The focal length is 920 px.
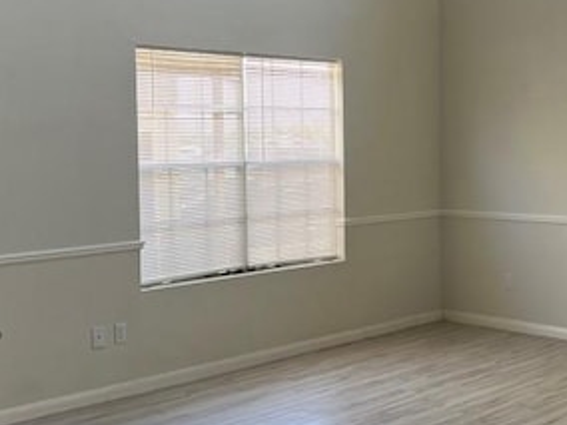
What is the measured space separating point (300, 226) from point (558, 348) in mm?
2083

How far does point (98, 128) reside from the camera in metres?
5.44

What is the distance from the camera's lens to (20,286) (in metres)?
5.19

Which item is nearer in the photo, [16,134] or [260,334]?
[16,134]

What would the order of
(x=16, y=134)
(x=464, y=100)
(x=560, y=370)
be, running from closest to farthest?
1. (x=16, y=134)
2. (x=560, y=370)
3. (x=464, y=100)

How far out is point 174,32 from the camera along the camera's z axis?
5744 millimetres

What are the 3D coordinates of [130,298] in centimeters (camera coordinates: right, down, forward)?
(-92, 52, 566)

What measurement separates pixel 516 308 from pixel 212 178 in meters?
2.76

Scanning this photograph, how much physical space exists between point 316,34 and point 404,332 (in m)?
2.48

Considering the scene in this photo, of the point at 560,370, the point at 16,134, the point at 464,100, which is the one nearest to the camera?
the point at 16,134

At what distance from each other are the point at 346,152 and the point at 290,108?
0.64 m

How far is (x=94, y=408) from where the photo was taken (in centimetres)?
544

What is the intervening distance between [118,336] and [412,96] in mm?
3162

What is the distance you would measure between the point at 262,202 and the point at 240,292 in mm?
644

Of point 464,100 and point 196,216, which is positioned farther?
point 464,100

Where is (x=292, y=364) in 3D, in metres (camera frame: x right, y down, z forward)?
(0.07, 1.04, 6.39)

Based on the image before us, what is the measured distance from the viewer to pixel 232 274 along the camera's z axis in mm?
6229

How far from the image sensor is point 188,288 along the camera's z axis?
5.95 m

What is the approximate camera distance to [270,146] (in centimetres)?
644

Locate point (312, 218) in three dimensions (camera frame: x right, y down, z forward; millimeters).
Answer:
(217, 43, 6778)

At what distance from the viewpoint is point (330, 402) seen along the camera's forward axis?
5452mm

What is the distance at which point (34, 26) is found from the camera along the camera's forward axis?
5.14 metres

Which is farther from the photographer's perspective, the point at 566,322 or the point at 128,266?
the point at 566,322
